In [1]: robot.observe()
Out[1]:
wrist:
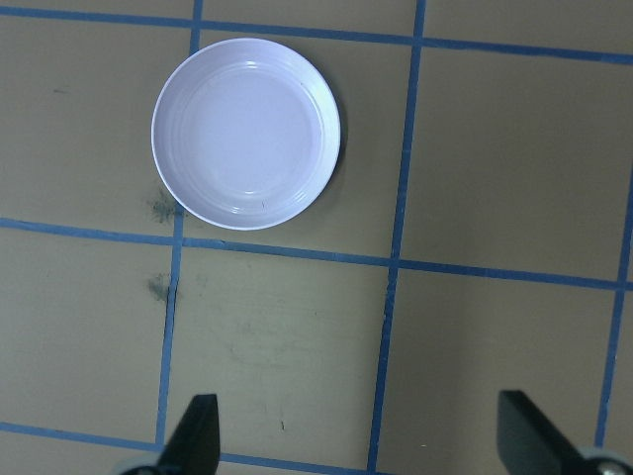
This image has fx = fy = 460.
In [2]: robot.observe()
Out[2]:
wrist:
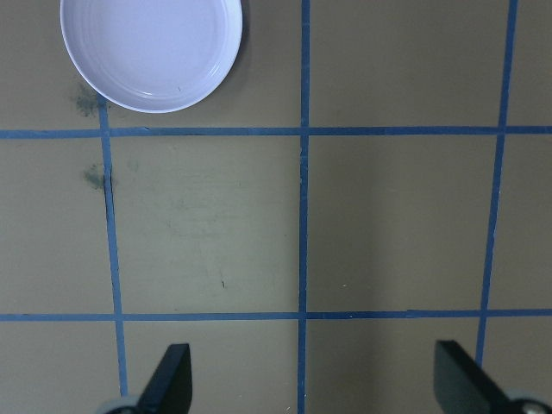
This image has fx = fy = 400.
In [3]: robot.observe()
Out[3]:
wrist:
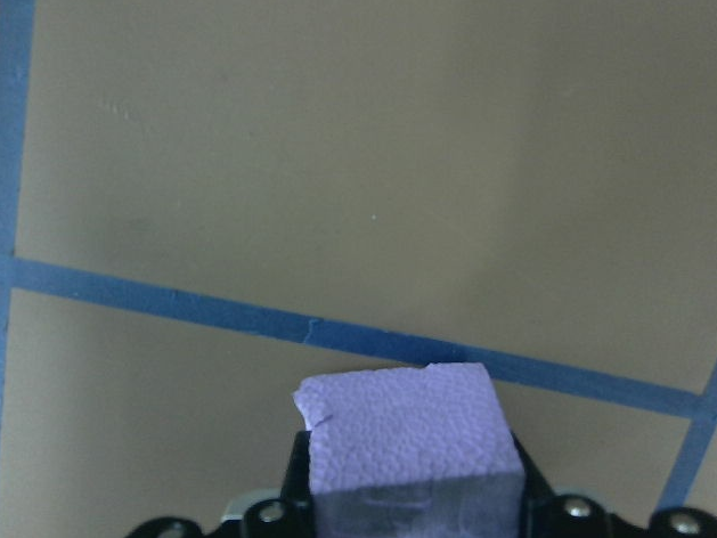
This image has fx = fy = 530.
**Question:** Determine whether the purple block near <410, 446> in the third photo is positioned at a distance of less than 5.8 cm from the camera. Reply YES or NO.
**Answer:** NO.

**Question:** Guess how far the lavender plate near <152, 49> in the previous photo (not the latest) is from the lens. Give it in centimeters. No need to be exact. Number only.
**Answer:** 46

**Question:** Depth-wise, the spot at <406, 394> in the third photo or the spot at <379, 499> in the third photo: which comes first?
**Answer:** spot at <379, 499> in the third photo

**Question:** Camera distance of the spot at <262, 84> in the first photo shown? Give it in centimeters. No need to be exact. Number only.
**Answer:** 49

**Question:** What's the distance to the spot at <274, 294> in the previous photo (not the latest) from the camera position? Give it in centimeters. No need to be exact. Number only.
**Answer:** 52

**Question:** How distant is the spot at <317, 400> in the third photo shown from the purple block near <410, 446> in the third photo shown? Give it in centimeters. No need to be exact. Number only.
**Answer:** 3

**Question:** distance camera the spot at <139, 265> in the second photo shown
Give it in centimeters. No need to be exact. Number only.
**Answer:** 51

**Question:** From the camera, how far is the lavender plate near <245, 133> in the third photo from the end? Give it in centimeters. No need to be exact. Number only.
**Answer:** 50

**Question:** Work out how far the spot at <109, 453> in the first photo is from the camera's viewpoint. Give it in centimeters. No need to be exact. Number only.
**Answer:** 53

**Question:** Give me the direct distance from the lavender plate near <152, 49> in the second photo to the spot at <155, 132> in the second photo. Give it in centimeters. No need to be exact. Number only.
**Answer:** 9

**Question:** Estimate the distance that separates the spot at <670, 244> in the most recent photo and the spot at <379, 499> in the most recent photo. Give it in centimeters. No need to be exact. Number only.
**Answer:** 12

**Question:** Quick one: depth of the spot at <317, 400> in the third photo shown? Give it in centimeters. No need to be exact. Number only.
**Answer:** 15

